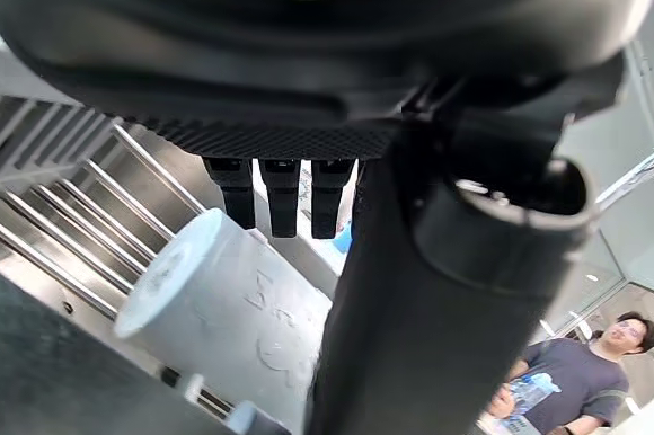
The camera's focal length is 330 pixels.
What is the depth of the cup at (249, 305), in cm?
12.3
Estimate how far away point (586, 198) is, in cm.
4.8
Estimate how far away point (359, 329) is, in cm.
6.3
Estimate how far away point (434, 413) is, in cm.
6.8
